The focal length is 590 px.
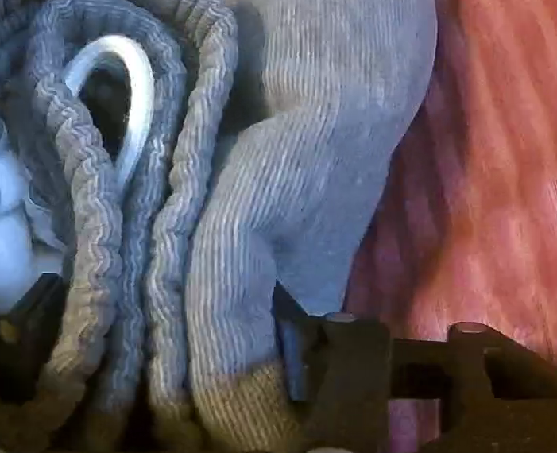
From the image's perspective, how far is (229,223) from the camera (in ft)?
0.36

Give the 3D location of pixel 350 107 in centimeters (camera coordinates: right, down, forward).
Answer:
(1.5, -2.4, 11.8)

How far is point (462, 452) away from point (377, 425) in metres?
0.01

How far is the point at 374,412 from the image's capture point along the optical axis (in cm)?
7.3

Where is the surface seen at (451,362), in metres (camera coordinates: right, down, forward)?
(0.027, 0.021, 0.086)

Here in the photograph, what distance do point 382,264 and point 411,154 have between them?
32 mm

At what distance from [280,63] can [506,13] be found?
78mm

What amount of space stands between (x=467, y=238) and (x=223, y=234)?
0.07 meters

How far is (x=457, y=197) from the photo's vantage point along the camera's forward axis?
14.9cm

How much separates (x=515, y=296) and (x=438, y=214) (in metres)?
0.03

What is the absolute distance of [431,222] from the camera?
0.15m

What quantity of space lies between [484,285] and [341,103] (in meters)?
0.06

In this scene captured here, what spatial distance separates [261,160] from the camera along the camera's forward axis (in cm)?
11.2

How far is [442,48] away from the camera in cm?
16.7

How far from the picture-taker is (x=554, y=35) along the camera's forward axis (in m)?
0.15

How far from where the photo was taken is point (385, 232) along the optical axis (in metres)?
0.16

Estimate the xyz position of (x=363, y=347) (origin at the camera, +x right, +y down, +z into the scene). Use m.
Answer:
(0.013, 0.018, 0.086)

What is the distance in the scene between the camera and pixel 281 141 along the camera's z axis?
113 mm
